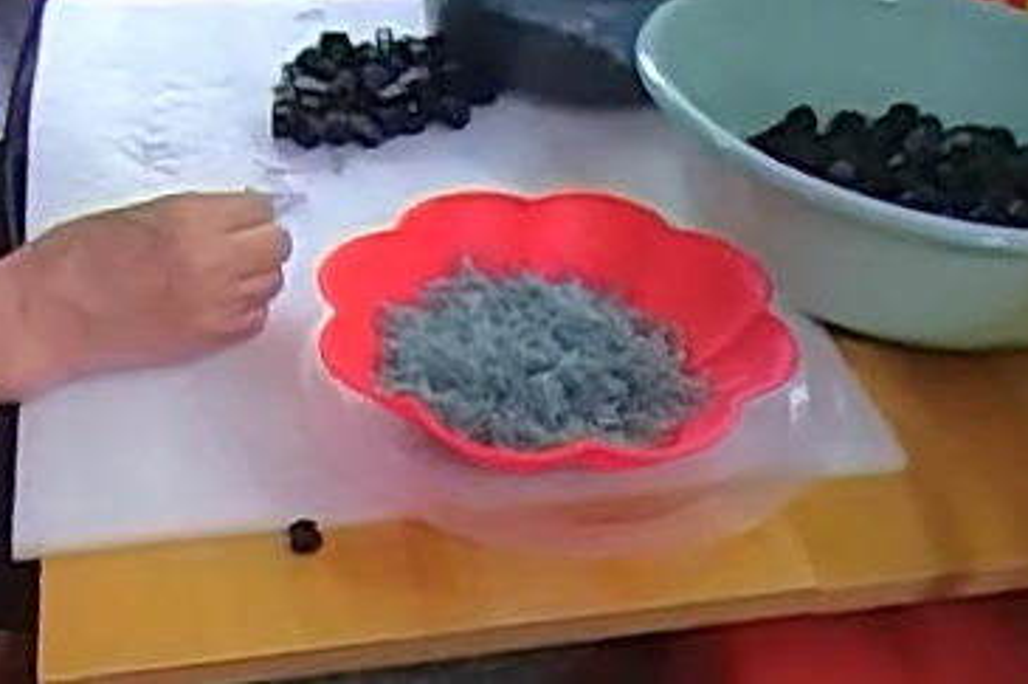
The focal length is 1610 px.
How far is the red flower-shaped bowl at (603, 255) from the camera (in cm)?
73.4
